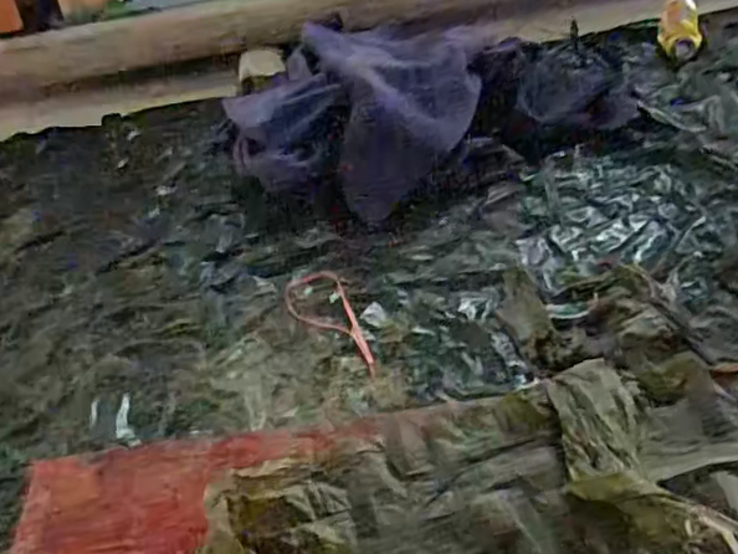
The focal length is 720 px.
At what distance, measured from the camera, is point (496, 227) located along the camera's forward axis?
1212 mm

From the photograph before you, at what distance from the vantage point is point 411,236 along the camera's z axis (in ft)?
4.075

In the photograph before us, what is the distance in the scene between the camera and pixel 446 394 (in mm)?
1016

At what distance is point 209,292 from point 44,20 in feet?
3.455

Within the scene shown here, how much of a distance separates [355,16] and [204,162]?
0.553 meters

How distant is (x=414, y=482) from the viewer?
522 mm

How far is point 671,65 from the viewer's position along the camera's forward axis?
4.899 feet

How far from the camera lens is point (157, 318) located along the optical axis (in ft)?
3.908

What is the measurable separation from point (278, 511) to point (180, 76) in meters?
1.471

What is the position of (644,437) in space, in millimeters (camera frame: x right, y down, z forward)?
(199, 116, 522)

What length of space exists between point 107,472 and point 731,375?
49.6cm

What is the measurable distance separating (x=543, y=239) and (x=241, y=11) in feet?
3.160

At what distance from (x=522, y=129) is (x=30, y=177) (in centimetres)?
103.7

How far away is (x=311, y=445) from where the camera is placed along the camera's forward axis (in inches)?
21.88

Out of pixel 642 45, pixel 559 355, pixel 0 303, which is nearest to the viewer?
pixel 559 355

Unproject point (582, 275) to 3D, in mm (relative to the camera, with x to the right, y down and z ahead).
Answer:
(340, -3, 1152)

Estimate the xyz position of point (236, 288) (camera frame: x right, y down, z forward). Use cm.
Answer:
(-22.1, 2.0, 120.8)

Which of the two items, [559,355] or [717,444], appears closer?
[717,444]

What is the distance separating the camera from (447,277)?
45.34 inches

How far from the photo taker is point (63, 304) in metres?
1.254

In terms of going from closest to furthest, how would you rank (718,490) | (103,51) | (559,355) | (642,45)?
(718,490)
(559,355)
(642,45)
(103,51)

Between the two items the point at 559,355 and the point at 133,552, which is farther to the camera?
the point at 559,355

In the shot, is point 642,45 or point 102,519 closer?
point 102,519
